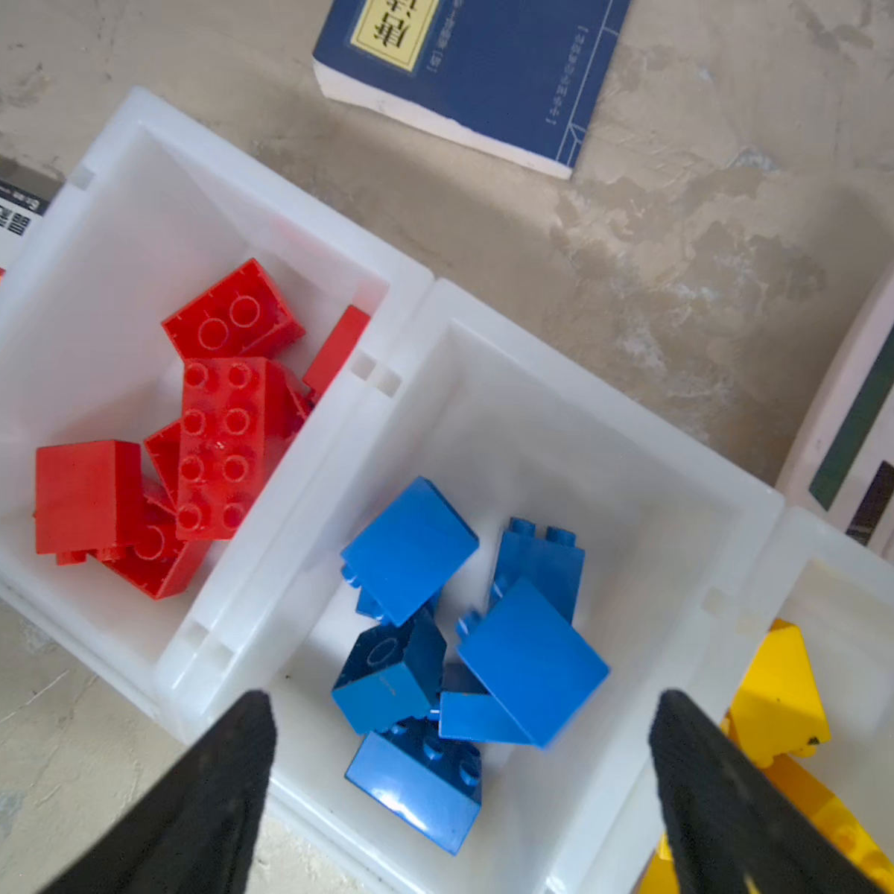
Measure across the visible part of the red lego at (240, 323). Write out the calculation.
True size ~ 4.7 cm
Opposite edges: (188, 360), (280, 295)
Size in pixels = sqrt((280 - 188)**2 + (360 - 295)**2) = 113 px
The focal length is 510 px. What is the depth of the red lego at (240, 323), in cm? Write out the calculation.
Distance = focal length * true size / size in pixels = 510 * 4.7 / 113 = 21.2 cm
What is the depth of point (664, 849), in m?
0.18
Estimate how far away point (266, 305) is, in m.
0.22
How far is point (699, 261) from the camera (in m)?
0.23
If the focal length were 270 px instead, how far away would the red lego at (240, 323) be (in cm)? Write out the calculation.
Distance = focal length * true size / size in pixels = 270 * 4.7 / 113 = 11.2 cm
